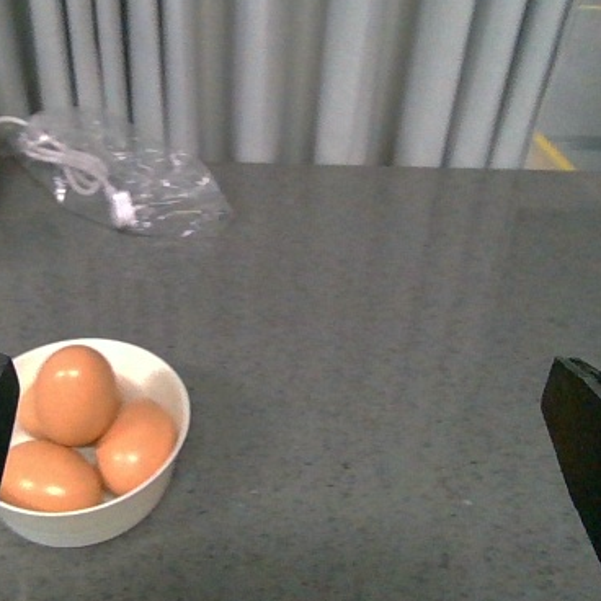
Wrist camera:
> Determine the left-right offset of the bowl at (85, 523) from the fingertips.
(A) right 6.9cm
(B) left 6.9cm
(B) left 6.9cm
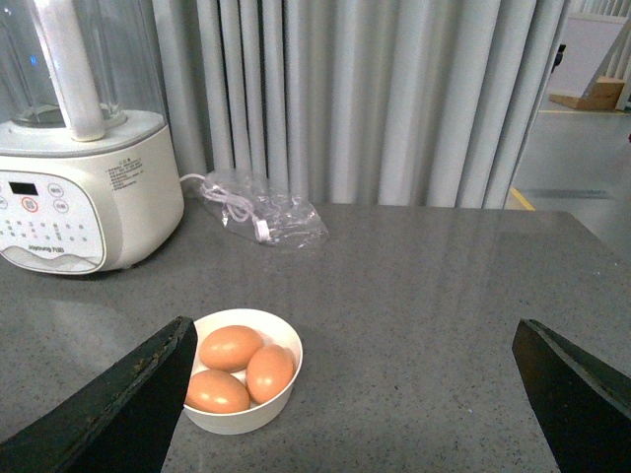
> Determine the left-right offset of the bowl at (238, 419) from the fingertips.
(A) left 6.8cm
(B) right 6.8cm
(A) left 6.8cm
